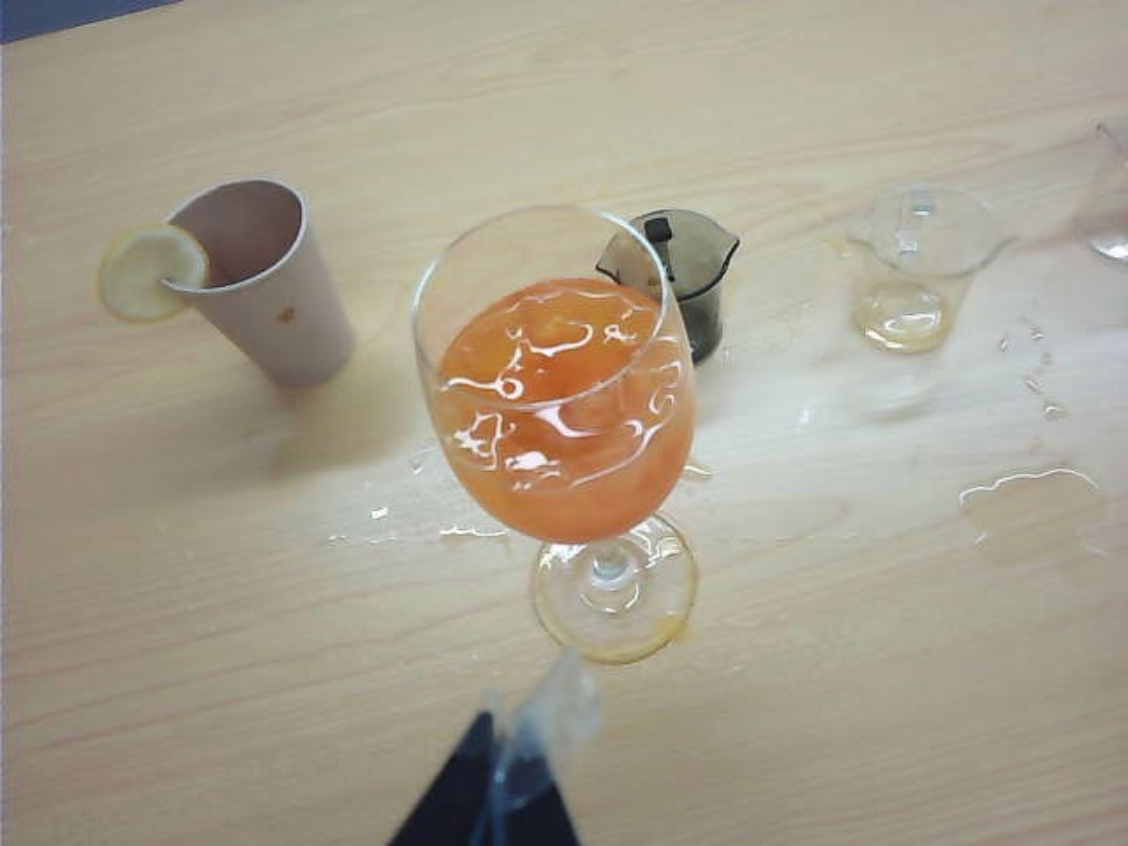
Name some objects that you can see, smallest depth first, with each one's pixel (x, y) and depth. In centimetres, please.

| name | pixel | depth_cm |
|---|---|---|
| wine glass | [556, 365] | 22.5 |
| lemon slice | [133, 270] | 36.0 |
| paper cup | [268, 289] | 37.4 |

